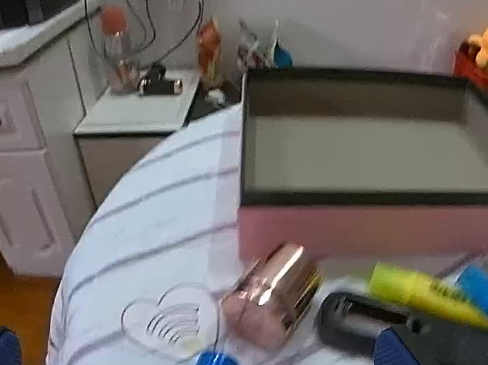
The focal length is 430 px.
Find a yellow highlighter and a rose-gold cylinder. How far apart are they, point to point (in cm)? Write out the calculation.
Yellow highlighter: pixel (421, 292), depth ≈ 25.1 cm
Rose-gold cylinder: pixel (271, 298), depth ≈ 23.5 cm
Offset across the image ≈ 10.7 cm
Depth offset = 25.1 - 23.5 = 1.6 cm
Distance = √(offset across the image² + depth offset²) = √(10.7² + 1.6²) = 10.8 cm
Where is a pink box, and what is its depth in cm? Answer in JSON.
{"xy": [356, 161], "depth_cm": 39.1}
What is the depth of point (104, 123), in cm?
111.8
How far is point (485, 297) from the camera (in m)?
0.229
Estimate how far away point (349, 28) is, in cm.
115.3
